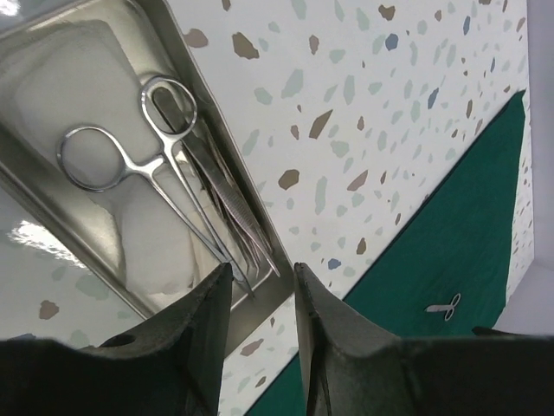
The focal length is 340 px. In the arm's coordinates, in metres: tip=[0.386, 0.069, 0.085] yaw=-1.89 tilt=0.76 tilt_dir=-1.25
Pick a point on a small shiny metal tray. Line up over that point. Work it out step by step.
Small shiny metal tray: at (143, 25)
Going straight down, the gripper lands at: (196, 214)
Gap right in the picture ~ -0.016 m
Gap up in the picture ~ 0.097 m
Picture right, in the arm's axes = (cos(yaw), sin(yaw)) = (cos(-1.89), sin(-1.89)) = (-0.314, -0.949)
Picture up, in the arm's axes = (-sin(yaw), cos(yaw)) = (0.949, -0.314)
Move = gap right * picture right + gap up * picture up = -0.016 * (-0.314, -0.949) + 0.097 * (0.949, -0.314) = (0.097, -0.015) m
Target = tip + move = (0.386, 0.069) + (0.097, -0.015) = (0.483, 0.054) m
Length of the move = sqrt(0.097**2 + (-0.015)**2) = 0.098 m
Already lined up (within 0.02 m)? 0.098 >= 0.02, so no
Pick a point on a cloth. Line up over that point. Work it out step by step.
Cloth: at (66, 78)
Going straight down, the gripper lands at: (196, 214)
Gap right in the picture ~ -0.051 m
Gap up in the picture ~ 0.076 m
Picture right, in the arm's axes = (cos(yaw), sin(yaw)) = (cos(-1.89), sin(-1.89)) = (-0.314, -0.949)
Picture up, in the arm's axes = (-sin(yaw), cos(yaw)) = (0.949, -0.314)
Move = gap right * picture right + gap up * picture up = -0.051 * (-0.314, -0.949) + 0.076 * (0.949, -0.314) = (0.088, 0.025) m
Target = tip + move = (0.386, 0.069) + (0.088, 0.025) = (0.474, 0.094) m
Length of the move = sqrt(0.088**2 + 0.025**2) = 0.091 m
Already lined up (within 0.02 m)? 0.091 >= 0.02, so no
